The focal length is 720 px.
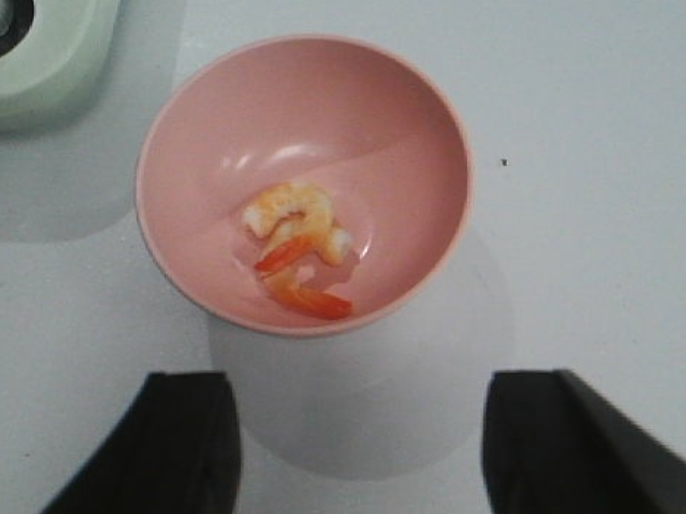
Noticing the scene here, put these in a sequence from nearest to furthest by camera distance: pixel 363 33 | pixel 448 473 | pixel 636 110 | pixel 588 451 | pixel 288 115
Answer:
pixel 588 451 < pixel 448 473 < pixel 288 115 < pixel 636 110 < pixel 363 33

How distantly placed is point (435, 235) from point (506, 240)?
0.179ft

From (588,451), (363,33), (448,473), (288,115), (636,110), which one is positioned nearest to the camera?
(588,451)

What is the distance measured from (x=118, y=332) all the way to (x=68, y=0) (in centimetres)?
15.1

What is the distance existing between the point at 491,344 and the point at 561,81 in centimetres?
14.5

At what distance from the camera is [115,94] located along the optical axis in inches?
14.75

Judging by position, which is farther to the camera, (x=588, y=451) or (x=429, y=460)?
(x=429, y=460)

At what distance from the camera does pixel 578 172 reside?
0.349 m

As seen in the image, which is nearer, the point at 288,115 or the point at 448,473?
the point at 448,473

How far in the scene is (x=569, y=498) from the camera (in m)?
0.086

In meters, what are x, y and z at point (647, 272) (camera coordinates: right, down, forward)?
(0.137, 0.007, 0.329)

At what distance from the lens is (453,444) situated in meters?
0.304

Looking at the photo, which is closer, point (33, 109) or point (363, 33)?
point (33, 109)

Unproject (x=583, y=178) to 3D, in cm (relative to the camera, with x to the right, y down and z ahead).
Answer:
(11.6, -3.8, 34.8)

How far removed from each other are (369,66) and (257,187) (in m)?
0.076

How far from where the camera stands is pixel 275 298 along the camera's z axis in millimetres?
314

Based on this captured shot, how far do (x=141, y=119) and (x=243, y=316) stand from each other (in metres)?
0.140

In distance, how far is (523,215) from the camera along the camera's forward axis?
34.2 centimetres

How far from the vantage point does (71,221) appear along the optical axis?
13.72 inches

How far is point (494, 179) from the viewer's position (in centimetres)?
34.9

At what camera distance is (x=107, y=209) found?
350 mm

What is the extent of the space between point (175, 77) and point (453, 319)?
0.191m

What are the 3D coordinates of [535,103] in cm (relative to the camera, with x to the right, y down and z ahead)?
(9.7, -7.8, 36.4)
